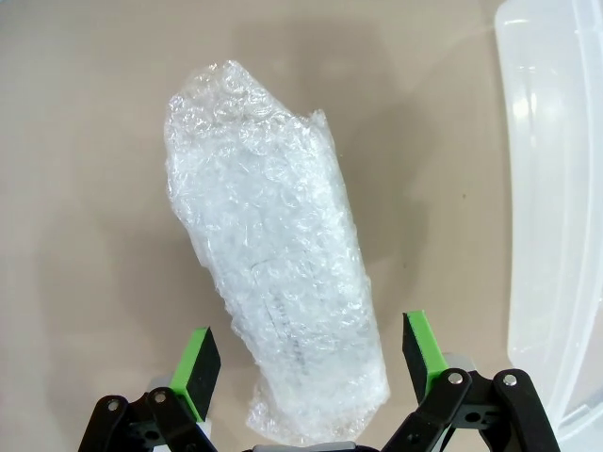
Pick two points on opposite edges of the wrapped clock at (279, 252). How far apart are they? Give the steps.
Physical span ≈ 5.3 cm
Opposite edges: (209, 271), (356, 233)
Apparent span = √((356 − 209)² + (271 − 233)²) = 152 px
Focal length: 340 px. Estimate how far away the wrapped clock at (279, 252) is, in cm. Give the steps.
Distance from the camera = focal length × physical span ÷ apparent span = 340 × 5.3 ÷ 152 = 11.9 cm
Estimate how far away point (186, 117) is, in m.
0.103
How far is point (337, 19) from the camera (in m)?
0.163
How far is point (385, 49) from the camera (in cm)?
17.1
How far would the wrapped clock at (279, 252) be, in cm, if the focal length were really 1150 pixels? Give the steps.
Distance from the camera = focal length × physical span ÷ apparent span = 1150 × 5.3 ÷ 152 = 40.1 cm
